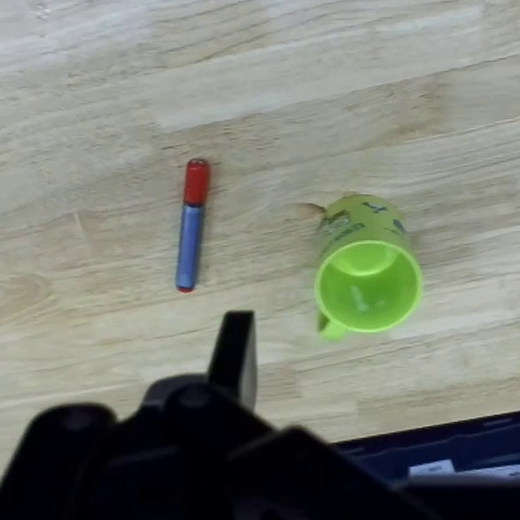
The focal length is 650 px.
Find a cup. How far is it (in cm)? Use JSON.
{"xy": [369, 280], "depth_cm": 59.4}
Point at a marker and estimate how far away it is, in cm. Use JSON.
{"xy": [196, 185], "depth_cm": 56.4}
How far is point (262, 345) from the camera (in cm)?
66.3
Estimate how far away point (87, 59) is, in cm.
53.0
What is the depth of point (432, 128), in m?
0.555
